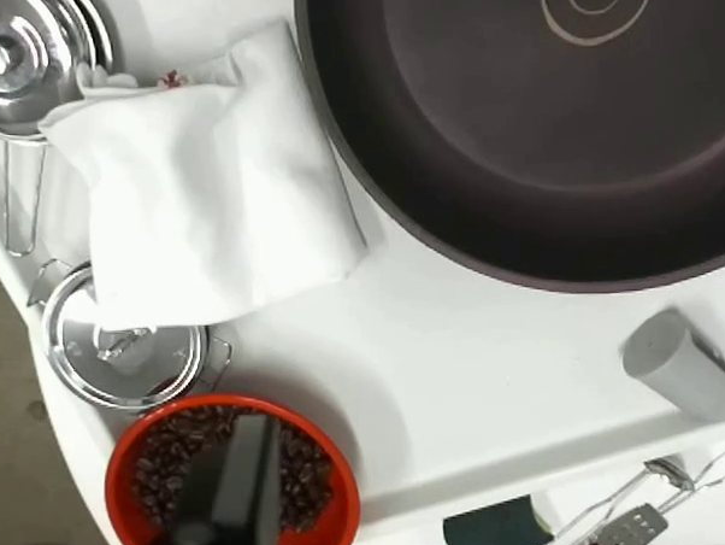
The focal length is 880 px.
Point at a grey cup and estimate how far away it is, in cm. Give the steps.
Position in the image: (684, 364)
Edges: (664, 396), (715, 348)
Size in pixels = √((715 − 664)² + (396 − 348)²) = 70 px
Real size ≈ 4.4 cm
Distance from the camera = focal length × real size / size in pixels = 880 × 4.4 / 70 = 55.3 cm
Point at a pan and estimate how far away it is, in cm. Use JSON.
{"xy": [600, 94], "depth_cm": 48.7}
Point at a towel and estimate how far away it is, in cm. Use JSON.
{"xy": [214, 191], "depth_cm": 48.7}
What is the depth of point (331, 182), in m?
0.503
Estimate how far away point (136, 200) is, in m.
0.477
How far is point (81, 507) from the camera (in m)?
1.626
